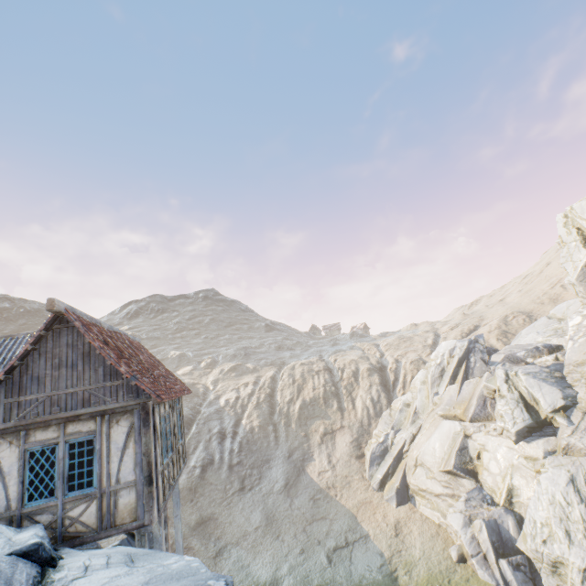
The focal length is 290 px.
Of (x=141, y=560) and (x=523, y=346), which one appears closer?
(x=141, y=560)

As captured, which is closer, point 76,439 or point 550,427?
point 76,439

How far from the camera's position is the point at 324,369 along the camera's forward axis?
156 ft

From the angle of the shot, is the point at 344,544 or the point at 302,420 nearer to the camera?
the point at 344,544

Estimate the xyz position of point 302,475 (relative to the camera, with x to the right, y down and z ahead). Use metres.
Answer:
(0.92, 17.51, 28.09)

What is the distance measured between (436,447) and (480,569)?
27.4ft

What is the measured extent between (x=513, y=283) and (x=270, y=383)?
185ft

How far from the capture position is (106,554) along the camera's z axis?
6246 mm

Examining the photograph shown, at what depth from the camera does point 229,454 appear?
31609 millimetres

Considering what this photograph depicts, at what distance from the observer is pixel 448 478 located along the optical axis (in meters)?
21.2

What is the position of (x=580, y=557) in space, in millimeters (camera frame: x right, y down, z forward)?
(12477, 11446, 12695)

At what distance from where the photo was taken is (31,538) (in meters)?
6.00

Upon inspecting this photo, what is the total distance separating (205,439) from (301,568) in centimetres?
1850

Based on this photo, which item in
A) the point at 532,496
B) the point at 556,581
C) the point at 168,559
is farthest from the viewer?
the point at 532,496

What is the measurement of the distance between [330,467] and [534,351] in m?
20.7

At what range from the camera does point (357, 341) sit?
71750 mm

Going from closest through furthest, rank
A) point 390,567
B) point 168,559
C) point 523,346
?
point 168,559, point 390,567, point 523,346

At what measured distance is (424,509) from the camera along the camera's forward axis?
2109 centimetres

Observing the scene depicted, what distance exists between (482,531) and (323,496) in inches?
491

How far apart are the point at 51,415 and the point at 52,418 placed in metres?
0.10

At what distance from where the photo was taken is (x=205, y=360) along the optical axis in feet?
206

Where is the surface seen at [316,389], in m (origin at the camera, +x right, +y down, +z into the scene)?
(3.36, 13.89, 42.12)

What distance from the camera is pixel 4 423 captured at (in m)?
7.37
